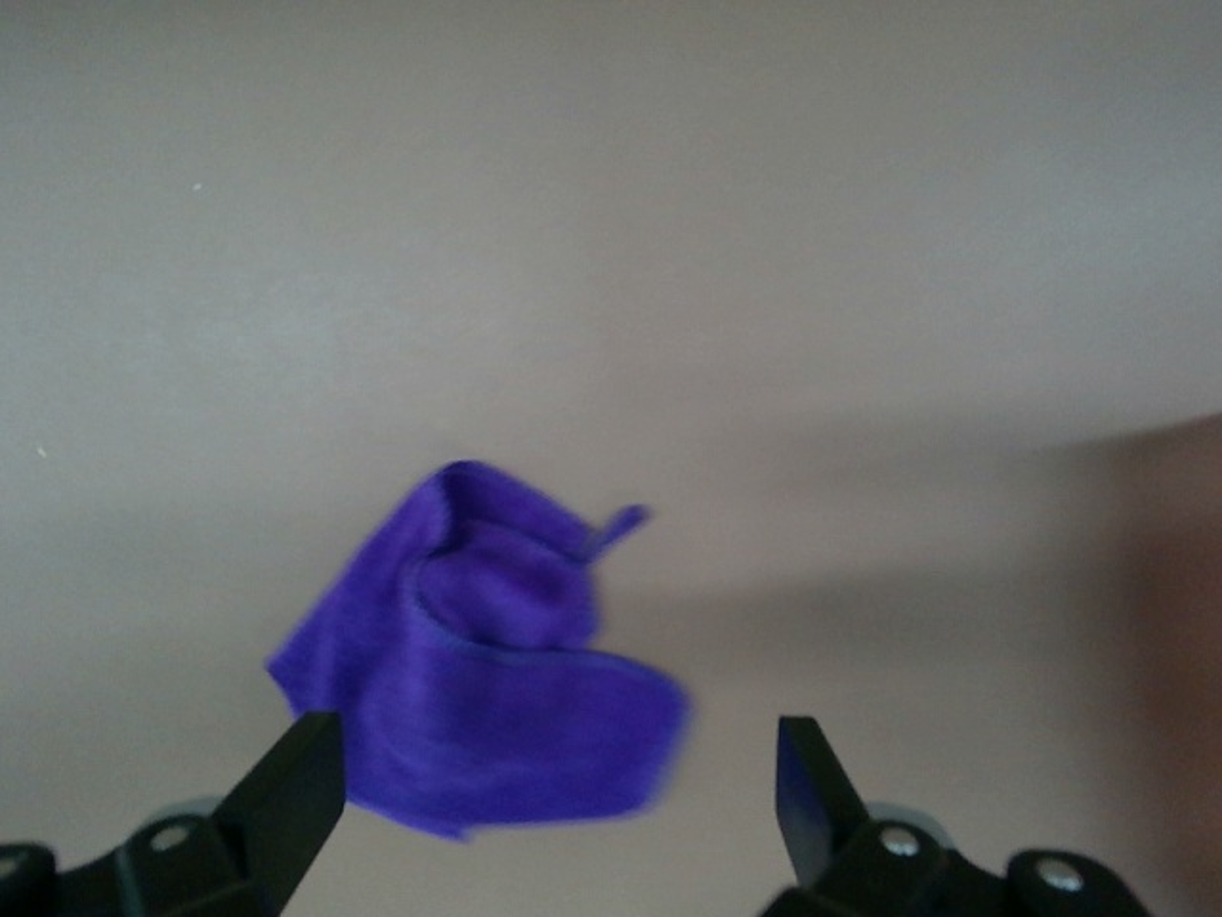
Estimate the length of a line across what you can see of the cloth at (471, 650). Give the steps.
Real span: about 15.7 cm
Edges: (446, 466), (496, 823)
Apparent span = sqrt((496 - 446)^2 + (823 - 466)^2) = 360 px
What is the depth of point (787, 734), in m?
0.137
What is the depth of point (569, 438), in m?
0.305
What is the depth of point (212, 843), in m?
0.106
